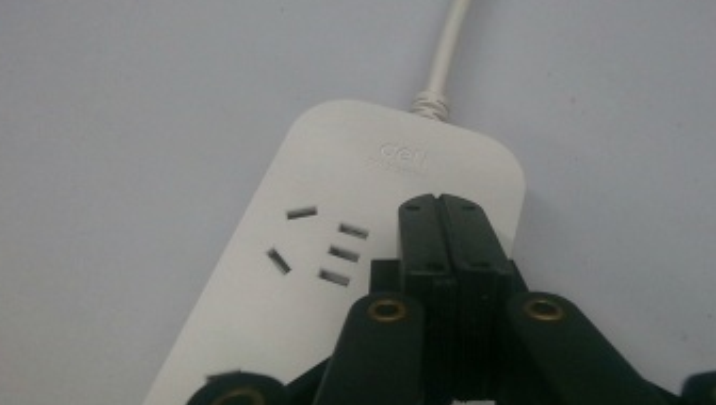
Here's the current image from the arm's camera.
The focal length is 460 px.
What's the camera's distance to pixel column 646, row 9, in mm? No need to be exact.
Approx. 198 mm.
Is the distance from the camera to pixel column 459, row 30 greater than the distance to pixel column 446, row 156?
Yes.
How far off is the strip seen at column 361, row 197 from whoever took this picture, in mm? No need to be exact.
Approx. 125 mm.
